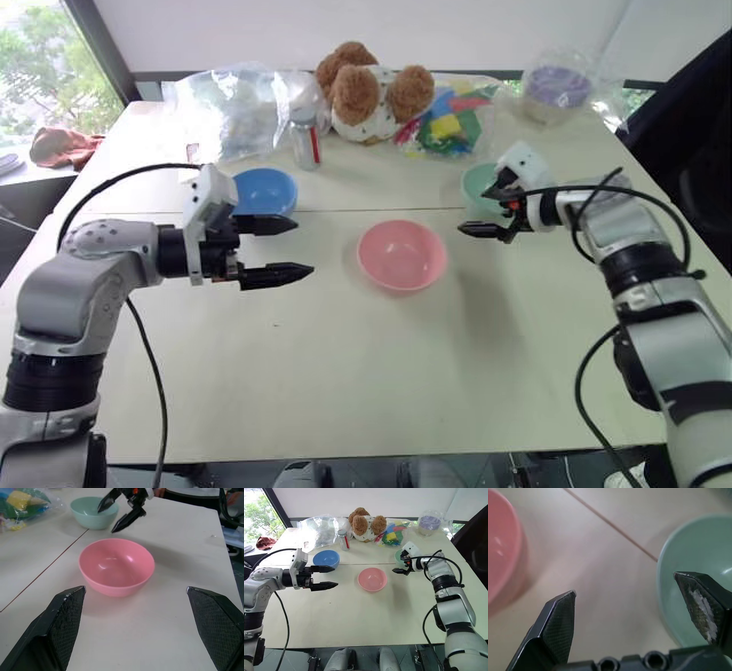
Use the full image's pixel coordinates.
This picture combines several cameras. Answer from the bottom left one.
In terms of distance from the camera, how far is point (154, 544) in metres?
0.370

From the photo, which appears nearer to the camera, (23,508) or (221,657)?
(221,657)

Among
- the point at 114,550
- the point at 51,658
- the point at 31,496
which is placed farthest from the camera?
the point at 31,496

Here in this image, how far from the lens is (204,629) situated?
81 millimetres

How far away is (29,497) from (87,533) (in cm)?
16.7

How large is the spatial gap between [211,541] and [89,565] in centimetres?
36.1

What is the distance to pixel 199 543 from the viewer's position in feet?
1.336

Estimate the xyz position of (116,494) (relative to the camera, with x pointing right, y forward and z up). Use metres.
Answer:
(-0.012, 0.332, 0.190)

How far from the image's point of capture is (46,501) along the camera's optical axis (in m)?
0.391

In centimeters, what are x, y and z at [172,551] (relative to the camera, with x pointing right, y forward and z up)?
(12.4, 36.4, 7.0)

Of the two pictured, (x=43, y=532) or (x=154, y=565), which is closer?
(x=154, y=565)

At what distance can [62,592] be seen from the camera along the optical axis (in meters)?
0.079

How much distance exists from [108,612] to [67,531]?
24.9cm

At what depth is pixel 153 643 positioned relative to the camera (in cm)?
20.4

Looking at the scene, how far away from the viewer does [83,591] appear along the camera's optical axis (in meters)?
0.098

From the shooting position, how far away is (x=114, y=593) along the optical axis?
21.4cm

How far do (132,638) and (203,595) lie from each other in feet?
0.482
